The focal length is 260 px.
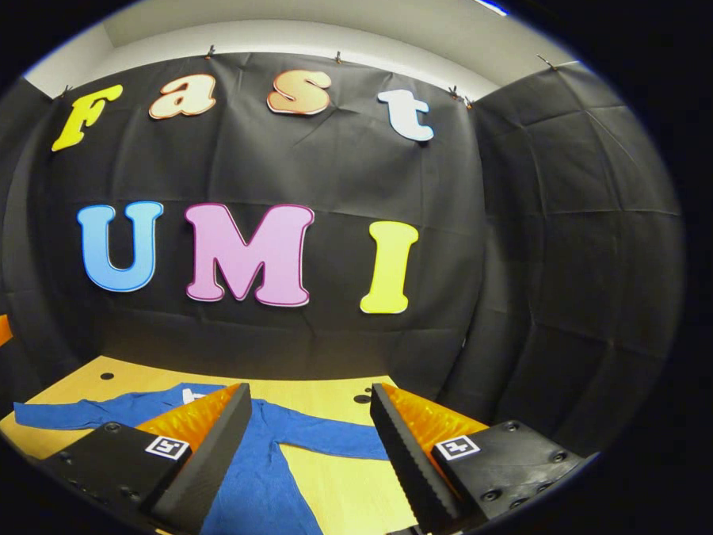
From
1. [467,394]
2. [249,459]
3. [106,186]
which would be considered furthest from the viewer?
[467,394]

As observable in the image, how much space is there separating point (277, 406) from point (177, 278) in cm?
49.1

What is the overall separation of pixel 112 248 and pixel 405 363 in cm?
106.7

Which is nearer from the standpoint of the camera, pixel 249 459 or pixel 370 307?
pixel 249 459

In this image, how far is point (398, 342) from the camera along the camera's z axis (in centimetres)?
80.6

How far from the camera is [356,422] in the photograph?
0.532 meters

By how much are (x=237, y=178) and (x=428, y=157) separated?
2.104ft

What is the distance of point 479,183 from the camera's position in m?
0.884

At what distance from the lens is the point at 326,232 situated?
674mm

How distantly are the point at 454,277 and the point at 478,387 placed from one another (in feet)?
1.527

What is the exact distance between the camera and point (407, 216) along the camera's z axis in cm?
76.9

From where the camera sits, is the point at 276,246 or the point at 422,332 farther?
the point at 422,332

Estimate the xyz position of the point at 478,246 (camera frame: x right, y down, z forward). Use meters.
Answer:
(0.471, -0.093, 0.888)

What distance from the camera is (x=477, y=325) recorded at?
0.851 meters

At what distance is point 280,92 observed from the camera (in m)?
0.619

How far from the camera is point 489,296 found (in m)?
0.840

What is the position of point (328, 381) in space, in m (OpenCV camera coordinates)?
(-0.078, 0.424, 0.753)

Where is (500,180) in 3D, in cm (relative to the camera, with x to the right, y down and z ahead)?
(58.2, -38.1, 83.1)

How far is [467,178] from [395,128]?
0.343 meters

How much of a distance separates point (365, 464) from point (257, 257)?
620 millimetres

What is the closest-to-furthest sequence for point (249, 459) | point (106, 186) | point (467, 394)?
point (249, 459), point (106, 186), point (467, 394)

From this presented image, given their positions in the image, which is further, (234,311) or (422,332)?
(422,332)

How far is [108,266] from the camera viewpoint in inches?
19.28
